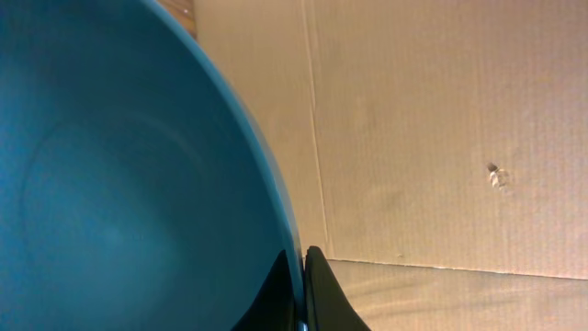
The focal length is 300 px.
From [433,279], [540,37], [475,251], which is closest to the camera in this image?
[540,37]

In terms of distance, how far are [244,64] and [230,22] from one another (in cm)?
6.3

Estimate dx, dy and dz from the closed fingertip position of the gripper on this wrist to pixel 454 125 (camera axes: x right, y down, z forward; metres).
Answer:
(0.172, -0.075, 0.218)

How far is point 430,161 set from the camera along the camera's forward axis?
0.330 metres

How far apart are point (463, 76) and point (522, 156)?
0.098 metres

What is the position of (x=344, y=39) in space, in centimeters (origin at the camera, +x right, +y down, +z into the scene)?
(6.2, -14.7, 34.9)

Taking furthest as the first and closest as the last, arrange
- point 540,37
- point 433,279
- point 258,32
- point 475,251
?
point 258,32 → point 433,279 → point 475,251 → point 540,37

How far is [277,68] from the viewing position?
39.4cm

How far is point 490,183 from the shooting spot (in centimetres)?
30.7

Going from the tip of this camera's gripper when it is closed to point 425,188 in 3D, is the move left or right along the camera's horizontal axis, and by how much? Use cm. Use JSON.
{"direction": "right", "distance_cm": 15.3}

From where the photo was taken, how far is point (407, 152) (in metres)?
0.338

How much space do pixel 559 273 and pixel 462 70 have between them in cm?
22.5

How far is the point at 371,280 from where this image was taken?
1.266 ft

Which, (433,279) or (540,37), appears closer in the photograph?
(540,37)

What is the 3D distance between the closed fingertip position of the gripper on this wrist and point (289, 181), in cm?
31.8

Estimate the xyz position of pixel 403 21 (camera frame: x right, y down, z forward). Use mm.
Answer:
(121, -153, 318)

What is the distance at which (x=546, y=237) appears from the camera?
29.4 cm

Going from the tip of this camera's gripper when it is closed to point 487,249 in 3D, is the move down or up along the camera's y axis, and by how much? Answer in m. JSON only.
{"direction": "down", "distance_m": 0.058}

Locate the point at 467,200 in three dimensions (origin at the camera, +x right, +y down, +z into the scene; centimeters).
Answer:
(19.0, 4.0, 32.0)

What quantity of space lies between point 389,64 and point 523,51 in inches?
4.79

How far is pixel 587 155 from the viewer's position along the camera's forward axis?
0.270 meters

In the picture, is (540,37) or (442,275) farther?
(442,275)

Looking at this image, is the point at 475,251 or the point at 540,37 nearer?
the point at 540,37

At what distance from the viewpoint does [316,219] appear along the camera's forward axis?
40.5 cm

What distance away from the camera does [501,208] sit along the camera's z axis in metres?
0.307

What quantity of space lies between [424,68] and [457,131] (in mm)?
76

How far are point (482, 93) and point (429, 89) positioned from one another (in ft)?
0.163
